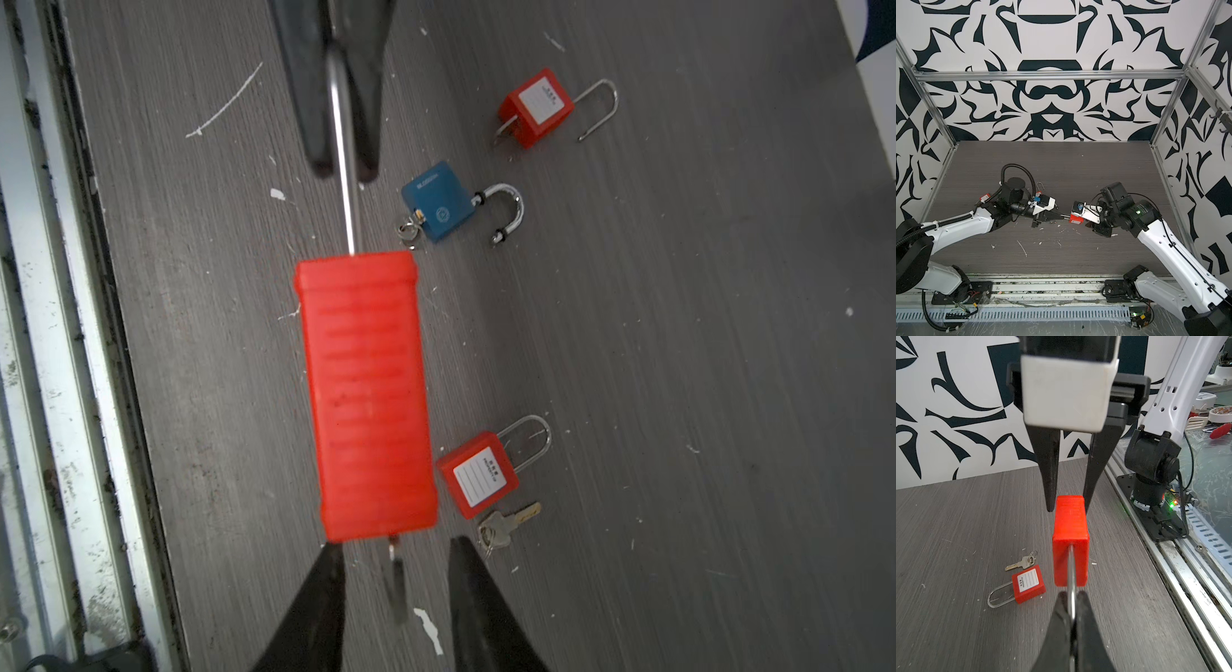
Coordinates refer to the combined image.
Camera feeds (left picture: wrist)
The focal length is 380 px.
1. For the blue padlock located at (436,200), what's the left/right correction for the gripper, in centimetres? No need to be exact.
Right by 3 cm.
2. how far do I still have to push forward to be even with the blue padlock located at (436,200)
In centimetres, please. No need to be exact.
About 23 cm.
